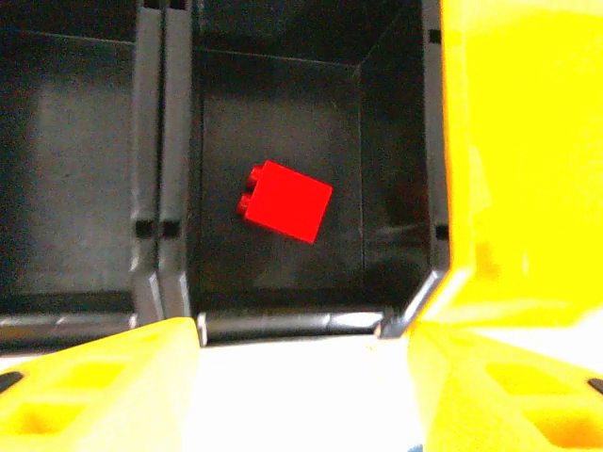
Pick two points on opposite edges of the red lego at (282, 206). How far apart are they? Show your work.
Physical span: about 3.3 cm
Edges: (273, 230), (296, 171)
Apparent span = sqrt((296 - 273)^2 + (230 - 171)^2) = 63 px
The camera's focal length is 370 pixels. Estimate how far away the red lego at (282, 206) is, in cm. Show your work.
Distance from the camera = focal length * physical span / apparent span = 370 * 3.3 / 63 = 19.4 cm
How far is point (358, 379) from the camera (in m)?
0.23
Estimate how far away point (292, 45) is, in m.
0.22
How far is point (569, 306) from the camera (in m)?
0.21
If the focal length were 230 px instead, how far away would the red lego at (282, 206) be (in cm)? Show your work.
Distance from the camera = focal length * physical span / apparent span = 230 * 3.3 / 63 = 12.0 cm
